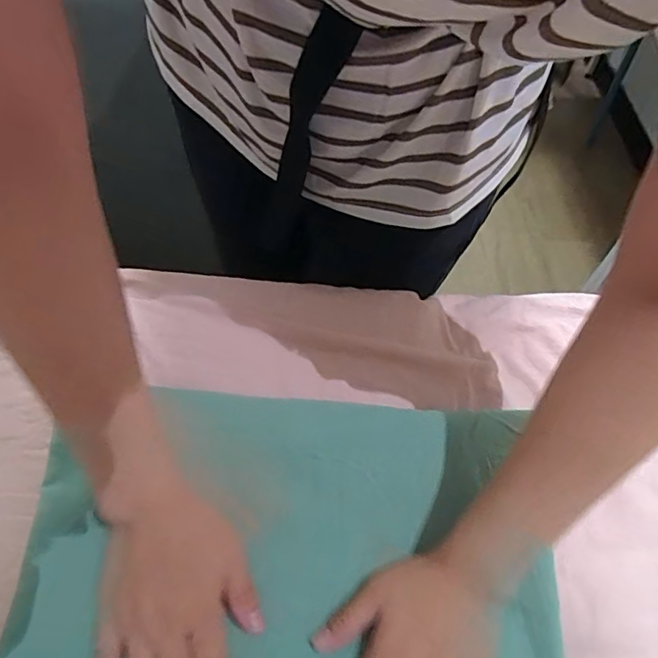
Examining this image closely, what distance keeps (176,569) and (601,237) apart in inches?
55.01

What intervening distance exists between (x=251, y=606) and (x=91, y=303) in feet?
0.725

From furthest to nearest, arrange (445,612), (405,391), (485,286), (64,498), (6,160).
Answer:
(485,286) > (405,391) > (64,498) > (445,612) > (6,160)

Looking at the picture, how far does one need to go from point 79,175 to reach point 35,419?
24.8 centimetres

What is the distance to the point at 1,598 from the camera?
1.155 ft

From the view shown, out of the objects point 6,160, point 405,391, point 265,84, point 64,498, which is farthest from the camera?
point 405,391

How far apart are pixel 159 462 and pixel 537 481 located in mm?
237

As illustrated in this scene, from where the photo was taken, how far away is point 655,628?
14.33 inches

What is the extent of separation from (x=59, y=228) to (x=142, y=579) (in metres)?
0.219

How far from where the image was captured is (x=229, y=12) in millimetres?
360

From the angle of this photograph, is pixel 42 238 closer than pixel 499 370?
Yes

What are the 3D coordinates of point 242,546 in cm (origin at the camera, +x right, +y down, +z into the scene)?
(-6.0, 15.2, 33.6)

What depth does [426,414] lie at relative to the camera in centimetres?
39.4

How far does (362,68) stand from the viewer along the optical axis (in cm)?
34.4

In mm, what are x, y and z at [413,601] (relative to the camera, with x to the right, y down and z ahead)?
(56, 181, 317)

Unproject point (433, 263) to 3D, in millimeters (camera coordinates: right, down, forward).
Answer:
(104, -63, 515)

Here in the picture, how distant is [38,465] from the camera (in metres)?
0.401

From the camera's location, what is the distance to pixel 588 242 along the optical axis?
1391 mm

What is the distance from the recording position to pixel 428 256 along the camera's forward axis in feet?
1.656

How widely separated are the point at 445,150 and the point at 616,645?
1.301ft

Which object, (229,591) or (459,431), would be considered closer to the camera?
(229,591)

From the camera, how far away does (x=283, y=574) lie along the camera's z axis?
1.106ft

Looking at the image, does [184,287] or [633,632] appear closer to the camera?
[633,632]
